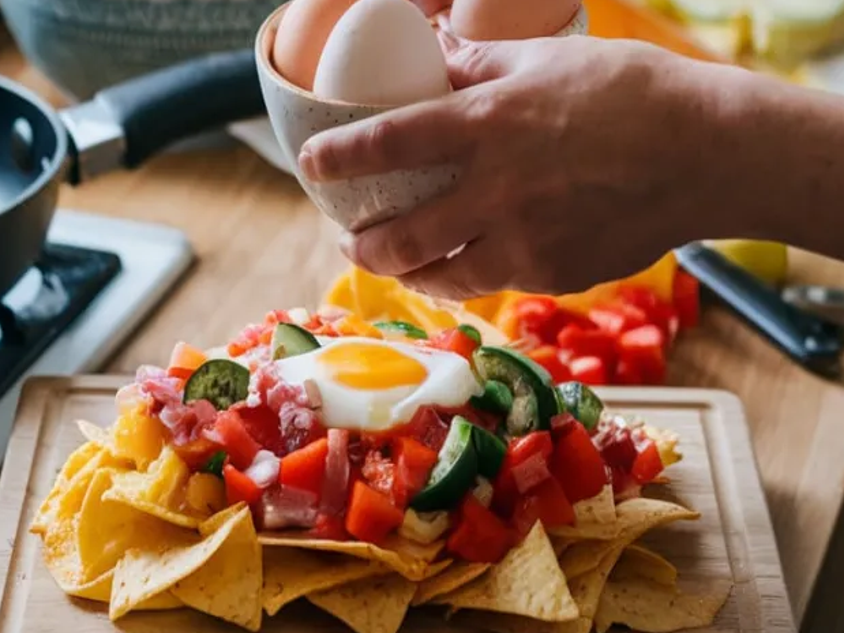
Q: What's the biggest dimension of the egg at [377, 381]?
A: About 0.1 meters
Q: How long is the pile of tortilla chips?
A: About 0.3 meters
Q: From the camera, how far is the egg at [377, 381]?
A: About 1.3 meters
